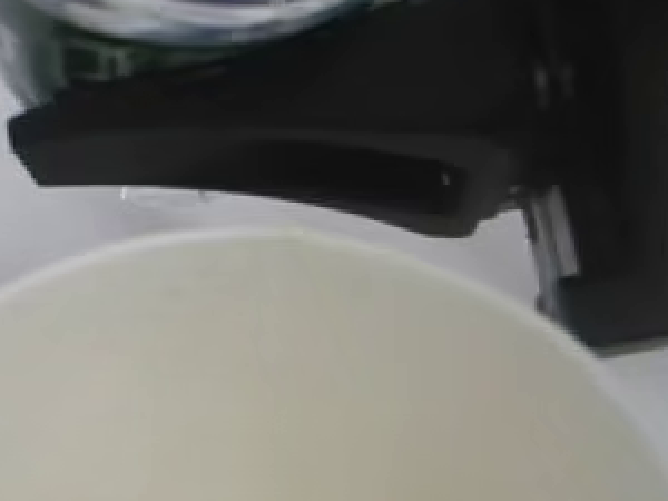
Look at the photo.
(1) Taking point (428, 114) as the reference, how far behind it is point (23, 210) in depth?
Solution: 16.7 centimetres
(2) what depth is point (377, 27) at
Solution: 14.5 centimetres
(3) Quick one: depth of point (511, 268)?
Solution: 32.0 centimetres
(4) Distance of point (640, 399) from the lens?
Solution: 27.6 centimetres
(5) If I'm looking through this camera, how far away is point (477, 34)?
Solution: 14.5 centimetres
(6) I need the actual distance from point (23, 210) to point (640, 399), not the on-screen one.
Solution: 17.4 centimetres
